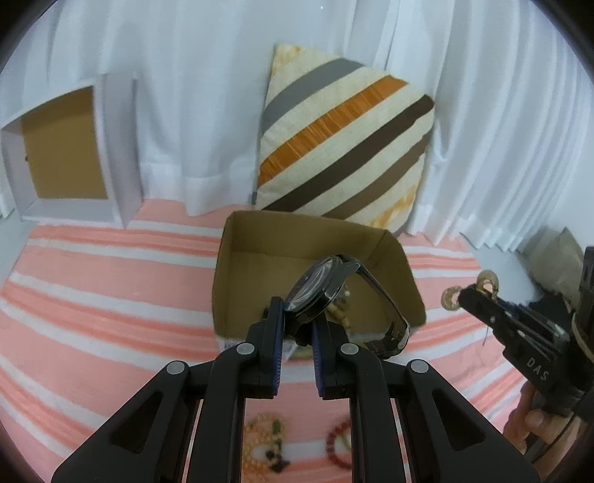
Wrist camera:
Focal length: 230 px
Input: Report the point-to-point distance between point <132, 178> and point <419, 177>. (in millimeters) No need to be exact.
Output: Just about 648 millimetres.
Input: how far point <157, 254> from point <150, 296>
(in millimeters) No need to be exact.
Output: Around 89 millimetres.
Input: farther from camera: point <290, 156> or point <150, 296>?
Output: Point <290, 156> is more distant.
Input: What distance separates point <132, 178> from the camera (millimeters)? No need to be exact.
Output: Somewhere near 382 millimetres.
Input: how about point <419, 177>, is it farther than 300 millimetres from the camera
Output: yes
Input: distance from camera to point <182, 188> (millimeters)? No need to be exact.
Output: 423 millimetres, roughly.
